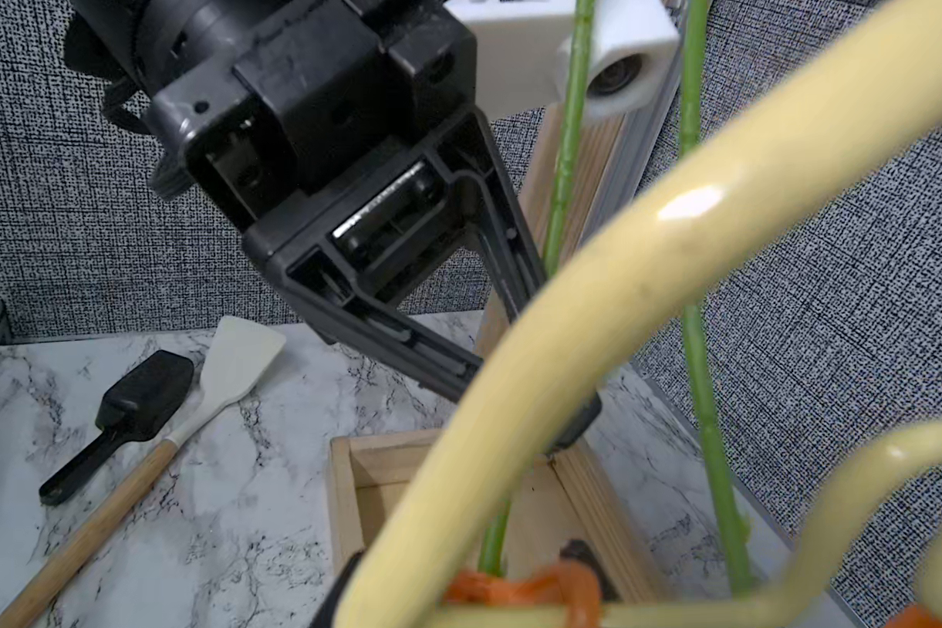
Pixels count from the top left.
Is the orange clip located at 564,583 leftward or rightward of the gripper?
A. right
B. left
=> A
